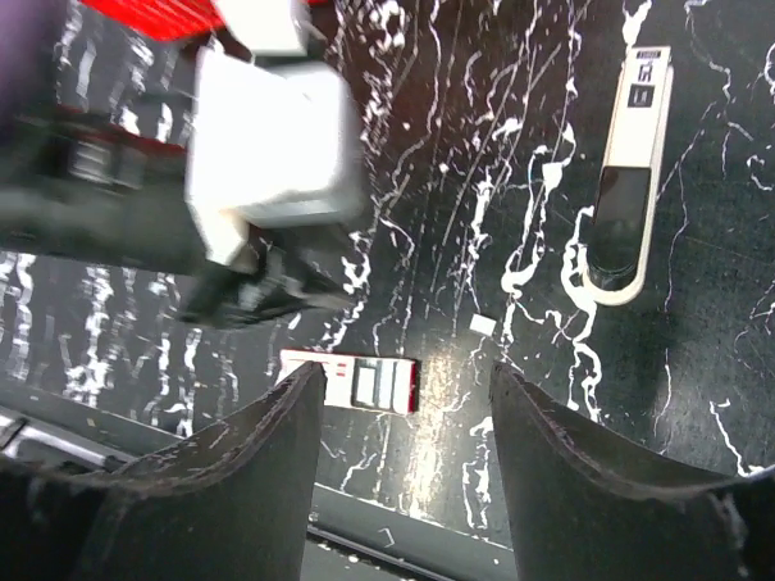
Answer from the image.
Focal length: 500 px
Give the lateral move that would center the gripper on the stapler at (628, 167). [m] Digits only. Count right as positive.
0.120
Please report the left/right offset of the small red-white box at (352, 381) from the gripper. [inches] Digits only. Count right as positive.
-1.8
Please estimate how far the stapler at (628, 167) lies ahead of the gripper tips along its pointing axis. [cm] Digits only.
15.7
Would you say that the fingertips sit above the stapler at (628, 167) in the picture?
no
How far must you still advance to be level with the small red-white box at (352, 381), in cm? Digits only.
12.4
